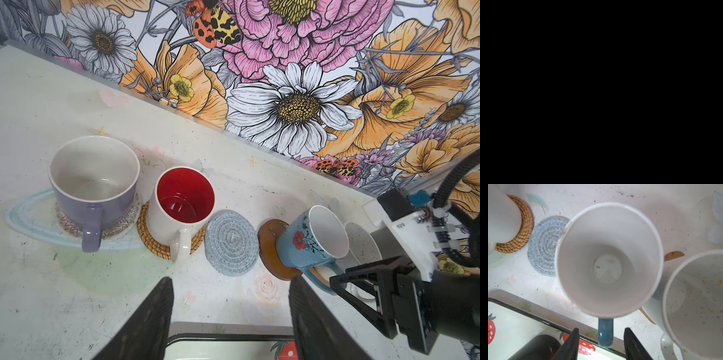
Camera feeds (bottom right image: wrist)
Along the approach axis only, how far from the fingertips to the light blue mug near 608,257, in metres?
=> Along where the gripper points, the separation between its tips and the light blue mug near 608,257 is 0.111 m.
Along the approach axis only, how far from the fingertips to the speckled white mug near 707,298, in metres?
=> Along where the gripper points, the separation between its tips and the speckled white mug near 707,298 is 0.039 m.
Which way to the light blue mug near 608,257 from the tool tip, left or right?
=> Relative to the end effector, the light blue mug near 608,257 falls on the right.
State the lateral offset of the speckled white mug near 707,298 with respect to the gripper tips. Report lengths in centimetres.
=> For the fingers to line up with the speckled white mug near 707,298, the hand should shift 13.8 cm to the right.
